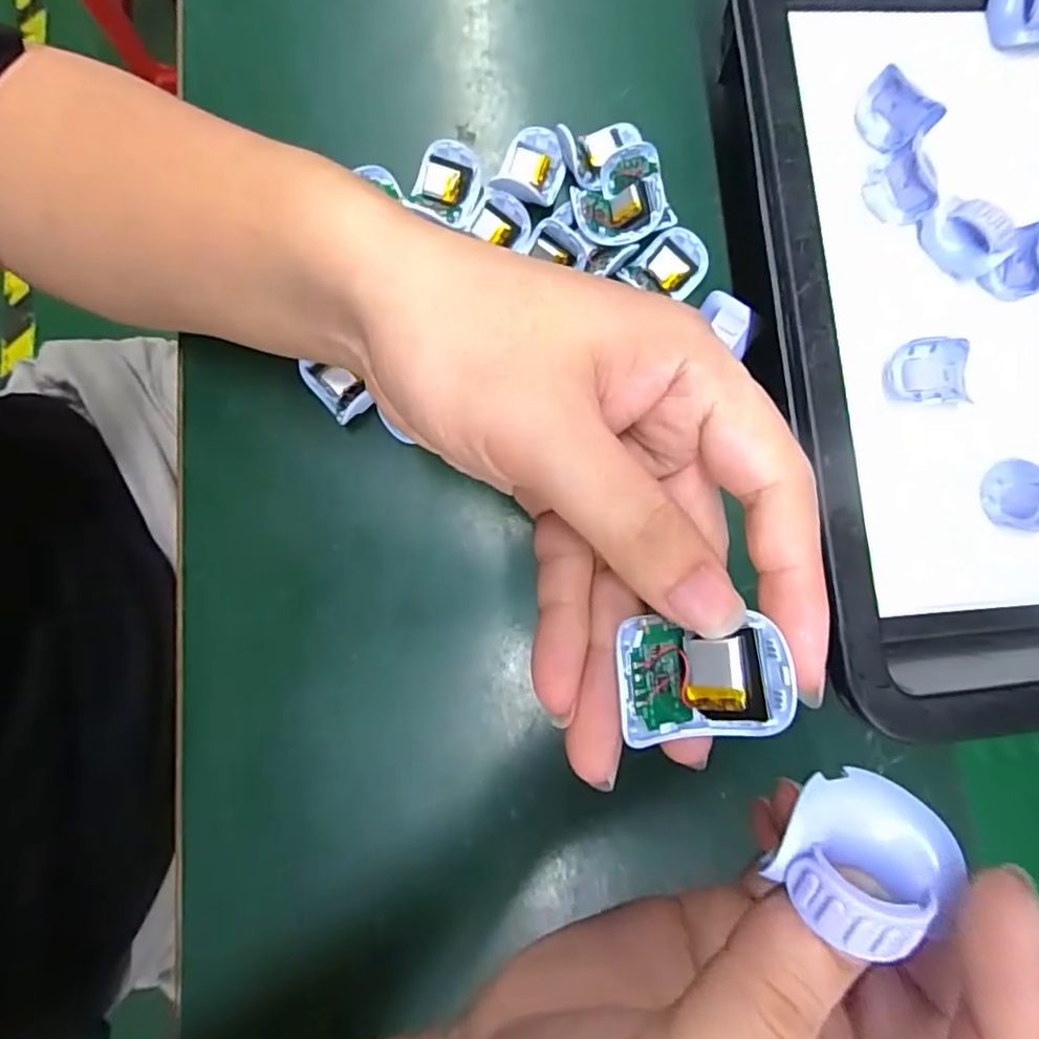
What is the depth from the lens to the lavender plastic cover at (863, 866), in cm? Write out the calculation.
Edges: (796, 800), (953, 905)
True size across the line of sight ≈ 4.0 cm
Apparent size = √((953 - 796)² + (905 - 800)²) = 189 px
Focal length ≈ 620 px
Distance from the camera = focal length · true size / apparent size = 620 · 4.0 / 189 = 13.1 cm
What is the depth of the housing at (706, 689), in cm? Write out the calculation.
Edges: (617, 684), (797, 684)
True size across the line of sight ≈ 4.4 cm
Apparent size = 797 - 617 = 180 px
Distance from the camera = focal length · true size / apparent size = 620 · 4.4 / 180 = 15.2 cm
